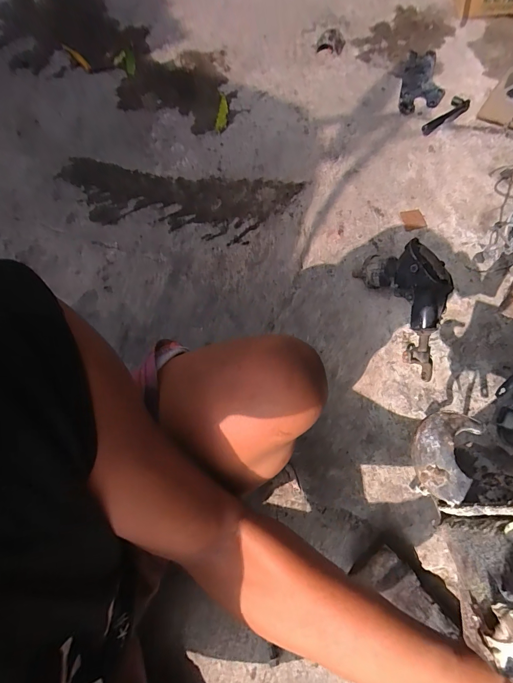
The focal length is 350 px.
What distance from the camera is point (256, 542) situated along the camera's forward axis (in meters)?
0.302

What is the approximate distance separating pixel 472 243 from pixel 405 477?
1.746ft

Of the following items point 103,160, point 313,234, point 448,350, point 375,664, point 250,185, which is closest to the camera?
point 375,664

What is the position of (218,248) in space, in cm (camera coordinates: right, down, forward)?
(-8.6, -21.5, 85.9)

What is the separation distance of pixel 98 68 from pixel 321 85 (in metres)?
0.661

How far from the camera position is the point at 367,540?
56.1 centimetres

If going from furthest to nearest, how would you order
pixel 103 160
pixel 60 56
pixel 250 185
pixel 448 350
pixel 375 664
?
pixel 60 56 → pixel 103 160 → pixel 250 185 → pixel 448 350 → pixel 375 664

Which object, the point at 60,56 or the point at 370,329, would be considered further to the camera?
the point at 60,56

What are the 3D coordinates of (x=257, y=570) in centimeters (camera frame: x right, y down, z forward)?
(0.2, 20.7, 29.5)

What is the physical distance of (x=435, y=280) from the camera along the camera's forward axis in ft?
1.883

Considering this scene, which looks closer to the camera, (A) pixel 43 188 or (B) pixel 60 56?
(A) pixel 43 188

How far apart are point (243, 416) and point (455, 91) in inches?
46.82

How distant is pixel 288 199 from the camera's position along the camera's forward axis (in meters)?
0.911

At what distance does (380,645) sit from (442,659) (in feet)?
0.145

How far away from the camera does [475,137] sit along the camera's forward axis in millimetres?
889

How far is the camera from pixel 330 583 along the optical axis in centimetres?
28.0

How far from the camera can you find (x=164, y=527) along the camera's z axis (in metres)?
0.255

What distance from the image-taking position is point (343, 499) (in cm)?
58.5

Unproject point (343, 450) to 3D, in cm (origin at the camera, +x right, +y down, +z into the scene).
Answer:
(16.1, 20.2, 60.9)

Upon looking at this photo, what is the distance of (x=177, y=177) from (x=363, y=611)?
1003mm

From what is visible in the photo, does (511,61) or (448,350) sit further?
(511,61)

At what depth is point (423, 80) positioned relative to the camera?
1031mm

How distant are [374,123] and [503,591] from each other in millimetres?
1079
